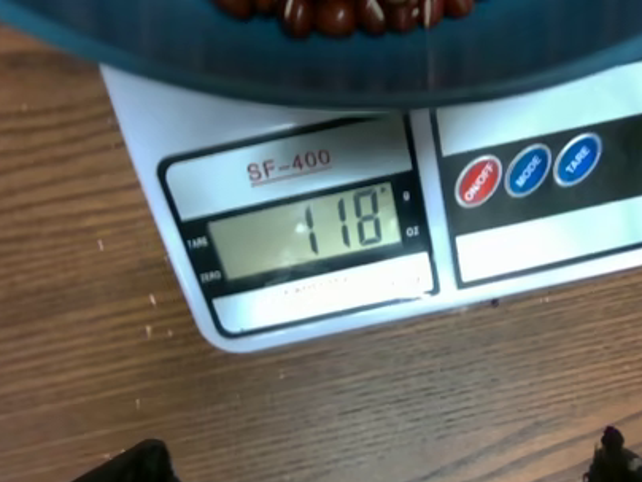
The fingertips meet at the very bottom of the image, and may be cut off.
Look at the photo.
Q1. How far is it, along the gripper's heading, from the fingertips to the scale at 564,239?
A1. 7.6 cm

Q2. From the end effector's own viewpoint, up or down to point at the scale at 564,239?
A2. Up

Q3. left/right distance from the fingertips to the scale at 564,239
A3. Right: 5.3 cm

